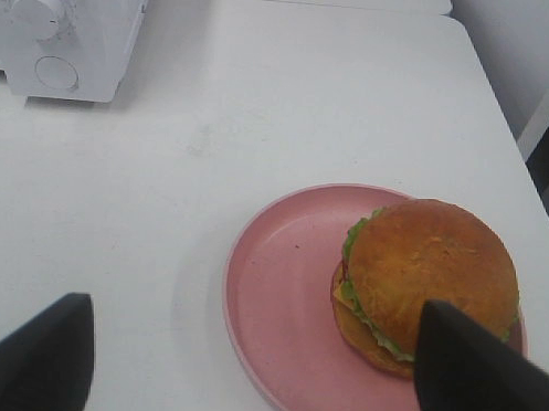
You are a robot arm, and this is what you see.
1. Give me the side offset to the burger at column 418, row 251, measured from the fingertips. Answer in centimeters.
About 9.3 centimeters right.
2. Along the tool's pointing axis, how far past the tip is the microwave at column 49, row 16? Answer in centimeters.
Estimated 35.5 centimeters.
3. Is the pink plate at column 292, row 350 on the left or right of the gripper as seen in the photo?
Looks like right.
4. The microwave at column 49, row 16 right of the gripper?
no
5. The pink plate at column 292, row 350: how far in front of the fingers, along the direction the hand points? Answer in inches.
Roughly 8.0 inches ahead of the tips.
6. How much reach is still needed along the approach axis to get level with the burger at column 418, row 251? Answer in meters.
Approximately 0.181 meters.
